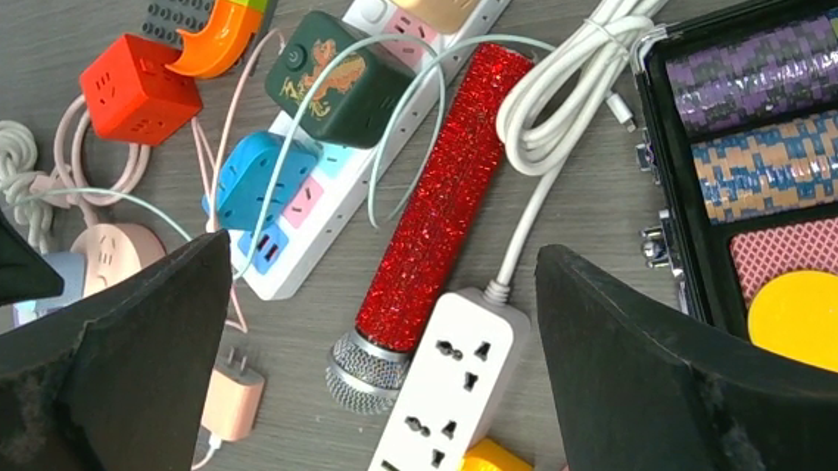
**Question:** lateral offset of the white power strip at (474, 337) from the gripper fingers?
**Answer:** Right 4.8cm.

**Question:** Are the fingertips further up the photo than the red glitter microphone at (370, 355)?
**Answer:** Yes.

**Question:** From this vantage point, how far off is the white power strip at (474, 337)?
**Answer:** ~35.3cm.

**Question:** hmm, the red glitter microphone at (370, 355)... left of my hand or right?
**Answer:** Left.

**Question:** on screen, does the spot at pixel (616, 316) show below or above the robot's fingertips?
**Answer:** Below.

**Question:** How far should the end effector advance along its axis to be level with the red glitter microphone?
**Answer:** ~7.6cm.

